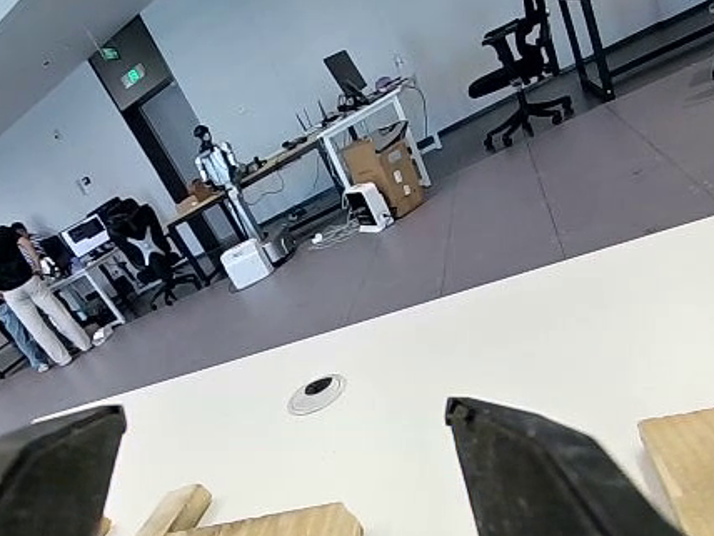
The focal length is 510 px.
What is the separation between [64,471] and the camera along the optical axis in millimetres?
68

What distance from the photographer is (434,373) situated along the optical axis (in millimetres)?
393

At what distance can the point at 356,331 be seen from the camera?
0.521 metres

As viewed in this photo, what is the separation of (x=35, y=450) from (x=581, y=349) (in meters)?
0.342

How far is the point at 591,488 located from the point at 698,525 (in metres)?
0.159

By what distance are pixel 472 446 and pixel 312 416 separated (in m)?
0.339

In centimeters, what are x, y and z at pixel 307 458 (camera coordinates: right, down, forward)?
(-3.6, 14.1, 35.9)

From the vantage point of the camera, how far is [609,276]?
41.2cm

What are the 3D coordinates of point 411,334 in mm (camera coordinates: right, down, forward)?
(49, 61, 463)

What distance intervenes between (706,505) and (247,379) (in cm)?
43.0

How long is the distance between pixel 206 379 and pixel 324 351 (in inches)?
7.03

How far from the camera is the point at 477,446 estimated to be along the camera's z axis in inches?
3.42

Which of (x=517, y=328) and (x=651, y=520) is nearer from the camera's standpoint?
(x=651, y=520)

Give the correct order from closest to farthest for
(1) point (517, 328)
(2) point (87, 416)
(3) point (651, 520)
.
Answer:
(3) point (651, 520) < (2) point (87, 416) < (1) point (517, 328)

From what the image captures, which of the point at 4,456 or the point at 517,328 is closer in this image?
the point at 4,456

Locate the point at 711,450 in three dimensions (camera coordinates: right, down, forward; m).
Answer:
(0.138, 0.072, 0.205)

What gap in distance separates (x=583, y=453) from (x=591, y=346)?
303 millimetres

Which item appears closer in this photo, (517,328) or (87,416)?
(87,416)

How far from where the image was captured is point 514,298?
0.443 meters

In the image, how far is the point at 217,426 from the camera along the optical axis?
1.543ft

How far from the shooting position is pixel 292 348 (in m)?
0.555

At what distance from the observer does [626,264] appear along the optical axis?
0.417 m

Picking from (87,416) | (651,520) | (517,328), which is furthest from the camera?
(517,328)
